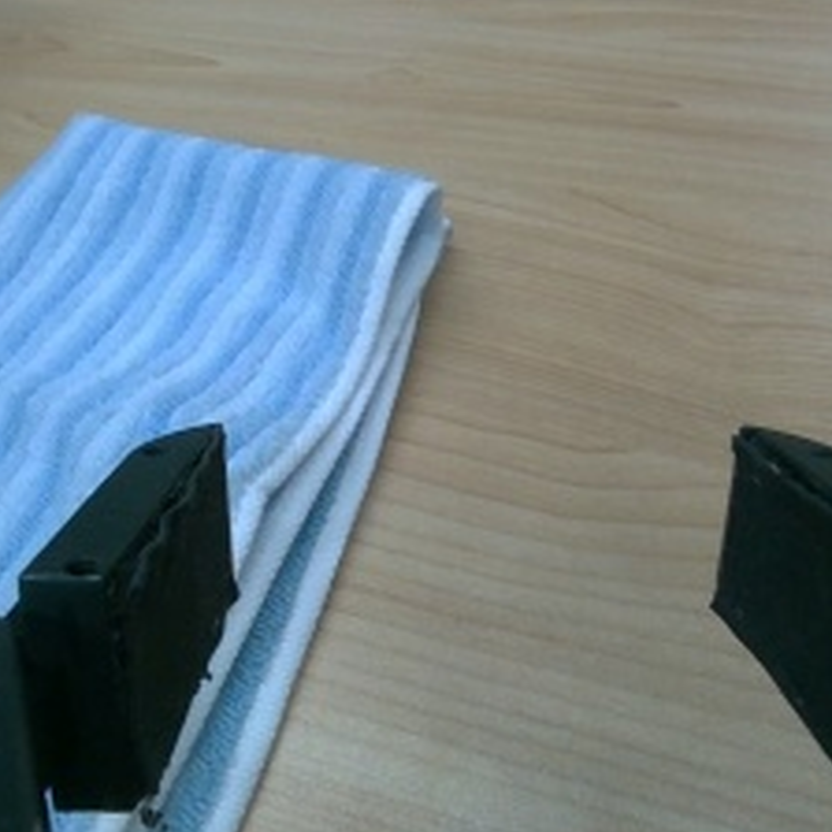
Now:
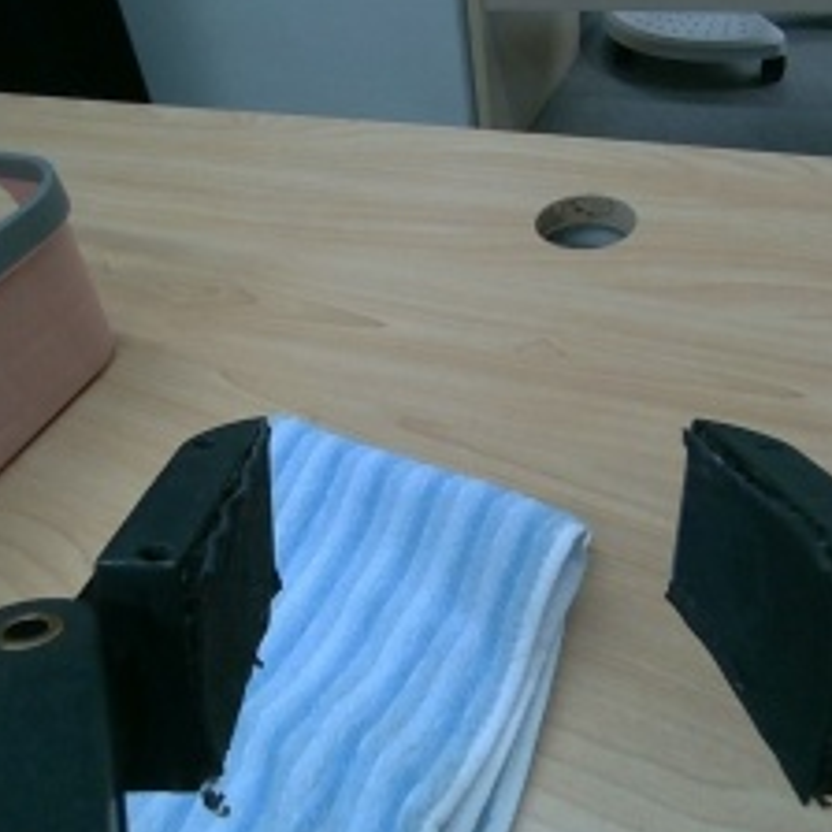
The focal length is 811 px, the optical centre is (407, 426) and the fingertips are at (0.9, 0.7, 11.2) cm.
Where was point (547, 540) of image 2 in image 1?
[395, 197]
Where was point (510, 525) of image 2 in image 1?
[354, 191]
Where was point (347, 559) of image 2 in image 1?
[166, 256]
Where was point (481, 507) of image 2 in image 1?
[319, 179]
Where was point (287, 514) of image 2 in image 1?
[92, 213]
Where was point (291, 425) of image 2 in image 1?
[95, 121]
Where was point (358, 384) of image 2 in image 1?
[186, 116]
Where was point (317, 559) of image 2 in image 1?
[129, 258]
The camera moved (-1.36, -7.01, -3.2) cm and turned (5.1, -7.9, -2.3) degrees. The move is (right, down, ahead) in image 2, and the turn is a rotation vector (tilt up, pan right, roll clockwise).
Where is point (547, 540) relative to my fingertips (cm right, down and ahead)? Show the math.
Same point in image 1: (395, 197)
Lens distortion: small
With the camera's turn undone = (395, 197) rotated by (-5.1, 7.9, 2.3) degrees = (514, 274)
Shift in y = 274 - 540 = -266 px
Pixels from centre = 274 - 426 = -152 px
Depth = (focal length · move down - pixels from centre · move ahead) / shift = (811 · (-7.01) - (-152) · (-3.2)) / (-266) = (-5685.11 - 486.4) / (-266) = -6171.51 / (-266) = 23.2 cm
Right of the camera = (x - centre x) · depth / focal length = (547 - 407) · 23.2 / 811 = 4.0 cm
Down from the camera = (y - centre y) · depth / focal length = (540 - 426) · 23.2 / 811 = 3.3 cm
Offset = (right, down, depth) - fingertips = (4.0, 3.3, 23.2) - (0.9, 0.7, 11.2) = (3.1, 2.6, 12.0) cm
Between the fingers? no
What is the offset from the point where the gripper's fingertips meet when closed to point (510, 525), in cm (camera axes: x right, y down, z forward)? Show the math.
Same point in image 1: (354, 191)
Lens distortion: small
With the camera's turn undone = (354, 191) rotated by (-5.1, 7.9, 2.3) degrees = (474, 268)
Shift in y = 268 - 525 = -257 px
Pixels from centre = 268 - 426 = -158 px
Depth = (focal length · move down - pixels from centre · move ahead) / shift = (811 · (-7.01) - (-158) · (-3.2)) / (-257) = (-5685.11 - 505.6) / (-257) = -6190.71 / (-257) = 24.1 cm
Right of the camera = (x - centre x) · depth / focal length = (510 - 407) · 24.1 / 811 = 3.1 cm
Down from the camera = (y - centre y) · depth / focal length = (525 - 426) · 24.1 / 811 = 2.9 cm
Offset = (right, down, depth) - fingertips = (3.1, 2.9, 24.1) - (0.9, 0.7, 11.2) = (2.2, 2.2, 12.9) cm
Between the fingers? no
